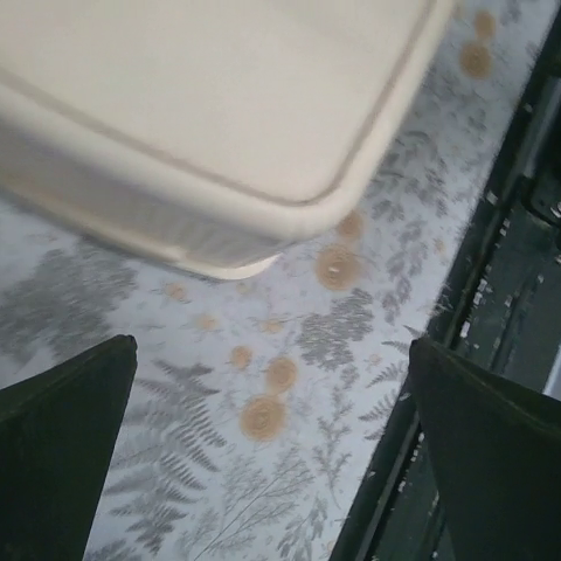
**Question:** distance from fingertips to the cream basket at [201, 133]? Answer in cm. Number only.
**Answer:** 9.1

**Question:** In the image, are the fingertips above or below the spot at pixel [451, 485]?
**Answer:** above

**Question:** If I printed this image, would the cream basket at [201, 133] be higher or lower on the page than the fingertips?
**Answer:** higher

